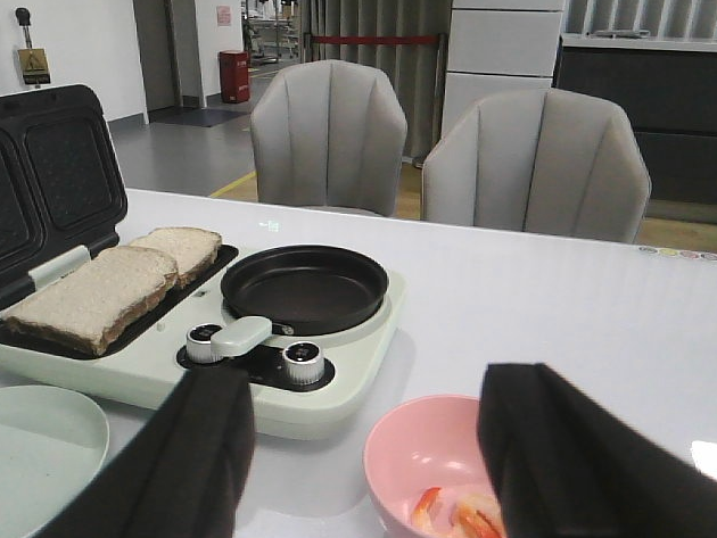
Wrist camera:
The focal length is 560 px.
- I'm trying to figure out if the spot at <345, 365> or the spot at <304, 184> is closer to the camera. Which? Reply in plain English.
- The spot at <345, 365> is nearer.
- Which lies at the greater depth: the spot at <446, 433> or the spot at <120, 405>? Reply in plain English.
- The spot at <120, 405>, it's more distant.
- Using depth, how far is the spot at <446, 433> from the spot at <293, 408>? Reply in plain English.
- Roughly 116 millimeters in a straight line.
